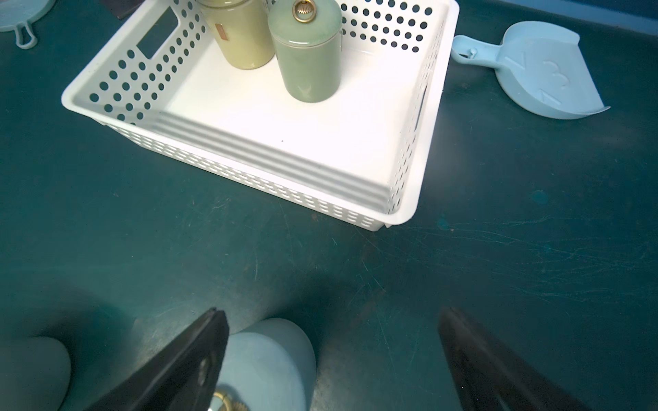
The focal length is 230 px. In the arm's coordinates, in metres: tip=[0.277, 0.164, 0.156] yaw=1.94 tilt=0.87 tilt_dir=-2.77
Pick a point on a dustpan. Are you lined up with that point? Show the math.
Dustpan: pixel (538, 62)
Spot straight below the gripper: (335, 313)
Error right in the image ~ 0.290 m
Error up in the image ~ 0.304 m
Image right, in the arm's axes = (cos(yaw), sin(yaw)) = (cos(1.94), sin(1.94)) = (-0.361, 0.933)
Image up, in the arm's axes = (-sin(yaw), cos(yaw)) = (-0.933, -0.361)
Move = error right * image right + error up * image up = 0.290 * (-0.361, 0.933) + 0.304 * (-0.933, -0.361) = (-0.388, 0.161) m
New position = tip + move = (0.277, 0.164) + (-0.388, 0.161) = (-0.111, 0.325) m
Distance to move = sqrt((-0.388)**2 + 0.161**2) = 0.420 m
Lined up (within 0.02 m)? 0.420 >= 0.02, so no
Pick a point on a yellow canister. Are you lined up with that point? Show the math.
Yellow canister: pixel (236, 19)
Spot straight below the gripper: (335, 313)
Error right in the image ~ -0.114 m
Error up in the image ~ 0.290 m
Image right, in the arm's axes = (cos(yaw), sin(yaw)) = (cos(1.94), sin(1.94)) = (-0.361, 0.933)
Image up, in the arm's axes = (-sin(yaw), cos(yaw)) = (-0.933, -0.361)
Move = error right * image right + error up * image up = -0.114 * (-0.361, 0.933) + 0.290 * (-0.933, -0.361) = (-0.229, -0.211) m
New position = tip + move = (0.277, 0.164) + (-0.229, -0.211) = (0.048, -0.047) m
Distance to move = sqrt((-0.229)**2 + (-0.211)**2) = 0.311 m
Lined up (within 0.02 m)? 0.311 >= 0.02, so no
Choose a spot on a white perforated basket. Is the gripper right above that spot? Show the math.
White perforated basket: pixel (337, 154)
Spot straight below the gripper: (335, 313)
Error right in the image ~ 0.003 m
Error up in the image ~ 0.168 m
Image right, in the arm's axes = (cos(yaw), sin(yaw)) = (cos(1.94), sin(1.94)) = (-0.361, 0.933)
Image up, in the arm's axes = (-sin(yaw), cos(yaw)) = (-0.933, -0.361)
Move = error right * image right + error up * image up = 0.003 * (-0.361, 0.933) + 0.168 * (-0.933, -0.361) = (-0.158, -0.058) m
New position = tip + move = (0.277, 0.164) + (-0.158, -0.058) = (0.119, 0.106) m
Distance to move = sqrt((-0.158)**2 + (-0.058)**2) = 0.168 m
Lined up (within 0.02 m)? 0.168 >= 0.02, so no
